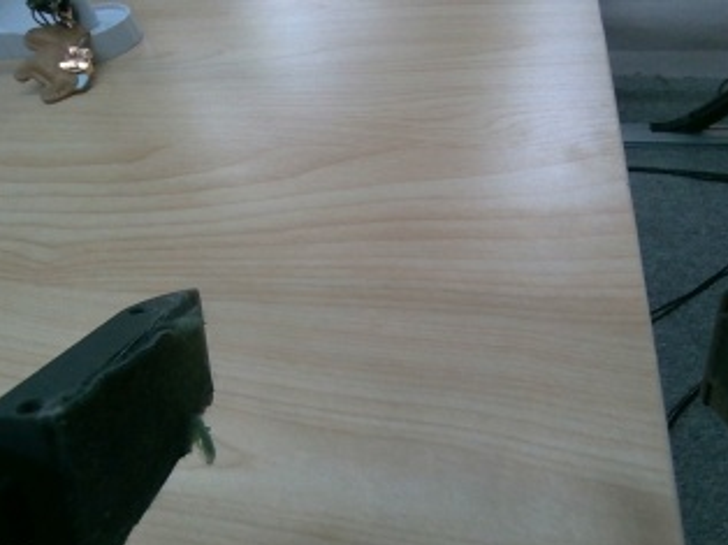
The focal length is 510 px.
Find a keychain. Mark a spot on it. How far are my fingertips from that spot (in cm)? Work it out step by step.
Where the fingertips would meet: at (453, 307), depth ~ 11.2 cm
Keychain: at (59, 66), depth ~ 27.7 cm
Ahead = object depth - fingertip depth = 27.7 - 11.2 = 16.5 cm
Right of the fingertips ~ -20.5 cm
Down from the fingertips ~ -12.4 cm
Distance = sqrt(ahead**2 + right**2 + down**2) = sqrt(16.5**2 + (-20.5)**2 + (-12.4)**2) = 29.1 cm
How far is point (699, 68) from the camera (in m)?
1.483
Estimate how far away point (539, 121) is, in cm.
21.4
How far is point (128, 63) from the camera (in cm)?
29.8
